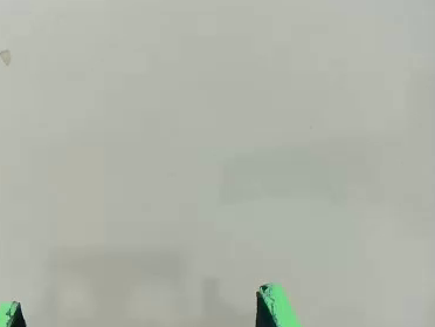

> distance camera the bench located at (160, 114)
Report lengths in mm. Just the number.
257
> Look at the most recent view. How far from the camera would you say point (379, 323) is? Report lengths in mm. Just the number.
238
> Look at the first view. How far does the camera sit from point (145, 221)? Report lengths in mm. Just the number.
244
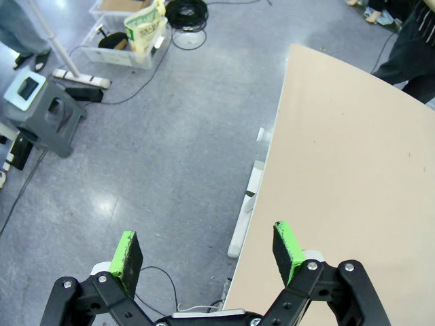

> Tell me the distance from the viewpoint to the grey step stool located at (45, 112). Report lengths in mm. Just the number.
1142
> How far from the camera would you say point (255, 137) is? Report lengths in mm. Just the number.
1434
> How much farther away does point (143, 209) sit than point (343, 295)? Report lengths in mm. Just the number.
1230
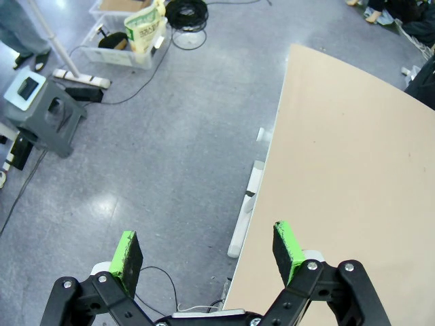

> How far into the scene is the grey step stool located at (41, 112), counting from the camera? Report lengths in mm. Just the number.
1097
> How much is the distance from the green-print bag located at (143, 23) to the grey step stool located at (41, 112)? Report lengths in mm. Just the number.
833
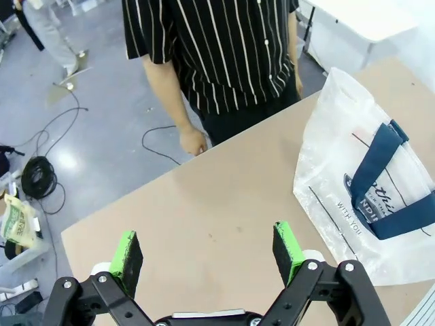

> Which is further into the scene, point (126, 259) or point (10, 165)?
point (10, 165)
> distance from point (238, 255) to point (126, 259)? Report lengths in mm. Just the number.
375
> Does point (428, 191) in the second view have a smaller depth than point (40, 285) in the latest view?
Yes
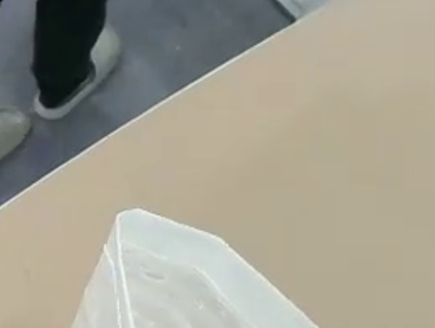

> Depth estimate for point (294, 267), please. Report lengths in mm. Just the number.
413
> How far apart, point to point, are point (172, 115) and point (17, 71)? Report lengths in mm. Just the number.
1098
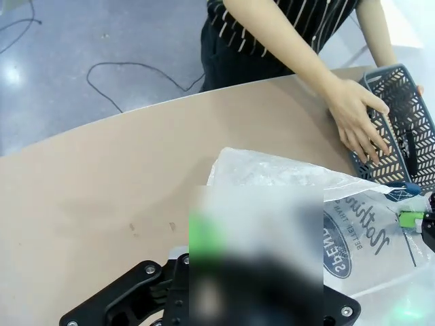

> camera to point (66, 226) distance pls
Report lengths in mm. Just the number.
299
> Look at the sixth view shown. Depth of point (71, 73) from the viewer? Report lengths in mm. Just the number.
1229
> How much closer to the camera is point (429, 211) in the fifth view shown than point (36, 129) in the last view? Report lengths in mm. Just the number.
657
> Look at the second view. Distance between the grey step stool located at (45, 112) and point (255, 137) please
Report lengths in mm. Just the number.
1269
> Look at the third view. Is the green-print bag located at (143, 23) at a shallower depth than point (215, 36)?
Yes
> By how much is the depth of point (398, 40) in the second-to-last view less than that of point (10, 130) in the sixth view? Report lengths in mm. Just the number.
539
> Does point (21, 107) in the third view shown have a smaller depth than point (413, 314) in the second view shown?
No
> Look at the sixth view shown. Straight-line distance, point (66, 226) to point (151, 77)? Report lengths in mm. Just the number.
1258
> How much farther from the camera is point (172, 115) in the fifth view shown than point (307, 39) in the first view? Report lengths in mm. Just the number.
170
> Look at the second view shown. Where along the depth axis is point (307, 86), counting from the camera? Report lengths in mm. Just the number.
449
